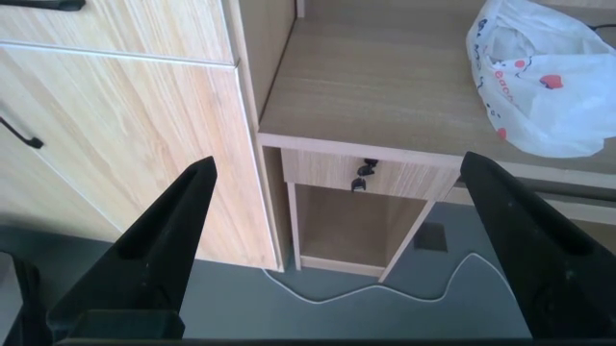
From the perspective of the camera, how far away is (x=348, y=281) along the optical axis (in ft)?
3.455

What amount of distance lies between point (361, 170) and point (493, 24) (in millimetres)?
314

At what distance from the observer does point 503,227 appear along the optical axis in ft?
0.338

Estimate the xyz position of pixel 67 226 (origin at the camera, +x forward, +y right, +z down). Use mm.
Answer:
(899, -689, 114)

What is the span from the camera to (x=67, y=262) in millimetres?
1062

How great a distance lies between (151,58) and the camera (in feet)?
1.260

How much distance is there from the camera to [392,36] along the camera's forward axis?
2.010 feet

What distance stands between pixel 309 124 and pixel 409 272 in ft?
2.590

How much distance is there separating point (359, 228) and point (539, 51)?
0.637m

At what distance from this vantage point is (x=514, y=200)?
0.099 meters

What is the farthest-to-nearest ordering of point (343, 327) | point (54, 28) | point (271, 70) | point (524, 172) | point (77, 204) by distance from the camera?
point (343, 327) → point (77, 204) → point (271, 70) → point (524, 172) → point (54, 28)

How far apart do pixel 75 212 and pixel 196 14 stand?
0.722 meters

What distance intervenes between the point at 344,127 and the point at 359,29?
0.272 metres

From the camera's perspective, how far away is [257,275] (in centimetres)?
105.3

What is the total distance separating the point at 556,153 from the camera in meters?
0.436

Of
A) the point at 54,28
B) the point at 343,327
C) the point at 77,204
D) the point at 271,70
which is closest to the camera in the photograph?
the point at 54,28

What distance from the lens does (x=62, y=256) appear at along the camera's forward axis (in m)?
1.074

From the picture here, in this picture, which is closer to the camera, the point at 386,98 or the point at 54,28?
the point at 54,28

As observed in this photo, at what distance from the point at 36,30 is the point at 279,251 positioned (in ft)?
2.208

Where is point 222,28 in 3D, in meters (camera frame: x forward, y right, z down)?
(0.339, -0.094, -0.171)

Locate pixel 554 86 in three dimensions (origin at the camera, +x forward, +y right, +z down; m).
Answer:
(0.392, 0.305, -0.125)

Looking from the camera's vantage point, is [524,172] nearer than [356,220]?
Yes

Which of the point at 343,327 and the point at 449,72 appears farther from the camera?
the point at 343,327
